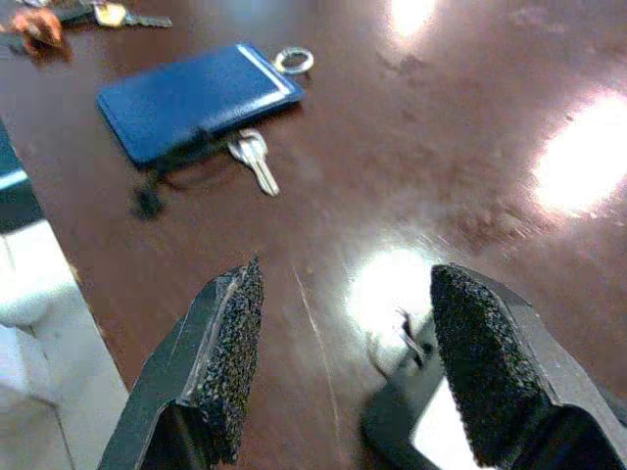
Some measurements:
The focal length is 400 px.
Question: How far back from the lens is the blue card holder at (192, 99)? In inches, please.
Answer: 9.1

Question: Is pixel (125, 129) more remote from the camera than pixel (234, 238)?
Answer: Yep

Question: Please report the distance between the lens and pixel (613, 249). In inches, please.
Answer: 7.0

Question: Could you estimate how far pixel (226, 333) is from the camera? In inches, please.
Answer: 3.2

